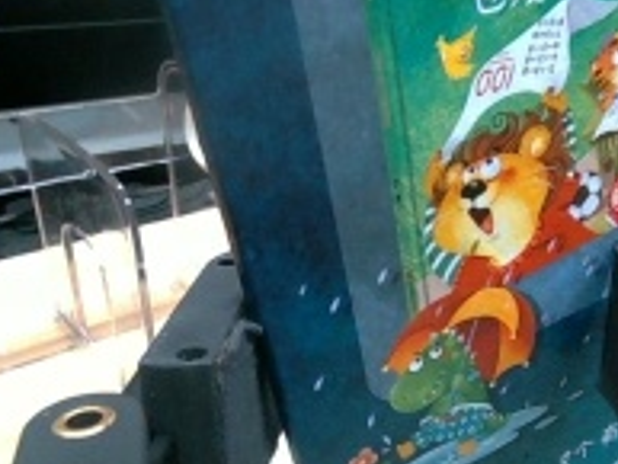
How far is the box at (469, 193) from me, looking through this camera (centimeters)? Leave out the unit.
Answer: 8.2
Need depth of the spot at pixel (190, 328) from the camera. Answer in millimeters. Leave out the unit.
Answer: 77
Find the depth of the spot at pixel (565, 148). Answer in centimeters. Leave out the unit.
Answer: 8.6
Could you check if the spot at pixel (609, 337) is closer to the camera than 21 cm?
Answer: Yes.
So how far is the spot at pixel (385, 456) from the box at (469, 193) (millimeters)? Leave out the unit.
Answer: 36
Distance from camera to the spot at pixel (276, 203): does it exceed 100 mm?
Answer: No.
